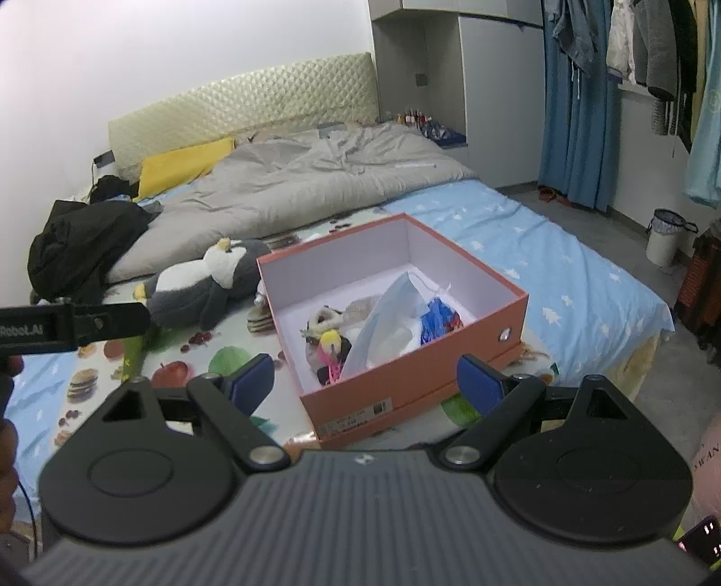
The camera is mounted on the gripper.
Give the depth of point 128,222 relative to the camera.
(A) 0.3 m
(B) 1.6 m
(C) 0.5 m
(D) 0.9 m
(D)
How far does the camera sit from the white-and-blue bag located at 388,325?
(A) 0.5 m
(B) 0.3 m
(A)
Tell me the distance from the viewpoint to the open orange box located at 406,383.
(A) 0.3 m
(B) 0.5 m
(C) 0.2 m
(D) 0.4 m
(D)
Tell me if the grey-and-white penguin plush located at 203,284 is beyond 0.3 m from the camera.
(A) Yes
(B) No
(A)
